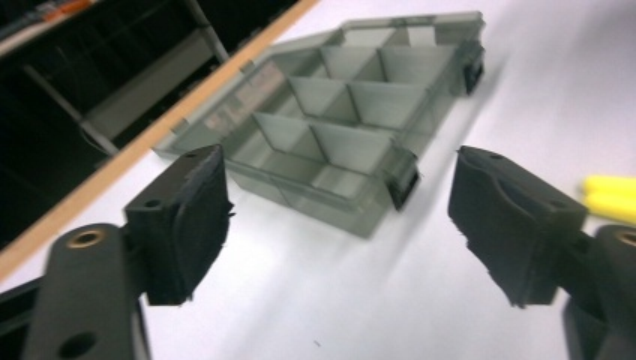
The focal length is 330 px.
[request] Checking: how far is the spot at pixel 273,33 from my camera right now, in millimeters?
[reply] Roughly 541 millimeters from the viewpoint.
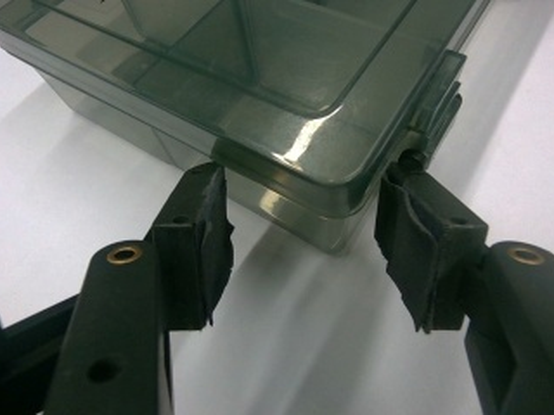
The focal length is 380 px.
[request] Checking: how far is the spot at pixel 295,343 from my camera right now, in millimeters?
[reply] Roughly 104 millimeters from the viewpoint.
